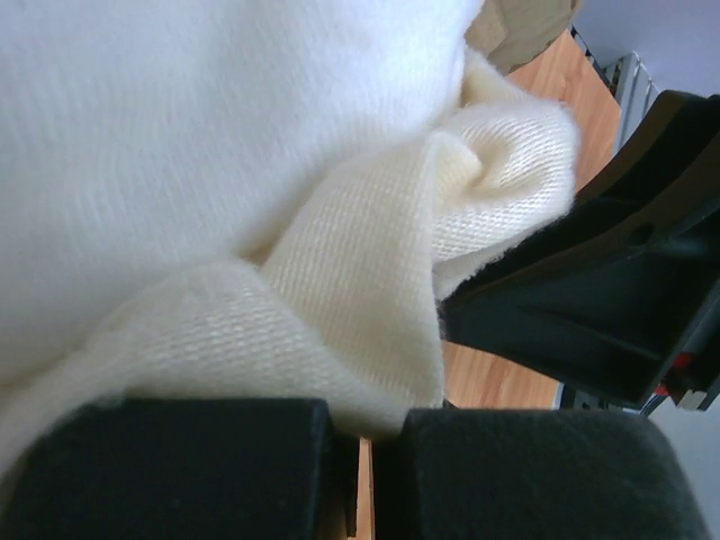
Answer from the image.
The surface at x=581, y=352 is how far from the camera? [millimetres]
164 mm

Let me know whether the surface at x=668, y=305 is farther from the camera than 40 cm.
no

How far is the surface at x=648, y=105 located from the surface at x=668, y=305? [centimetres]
45.9 cm

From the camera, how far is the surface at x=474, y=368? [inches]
10.8 in

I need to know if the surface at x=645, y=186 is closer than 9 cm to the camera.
no

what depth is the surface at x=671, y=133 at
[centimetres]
15.6 cm

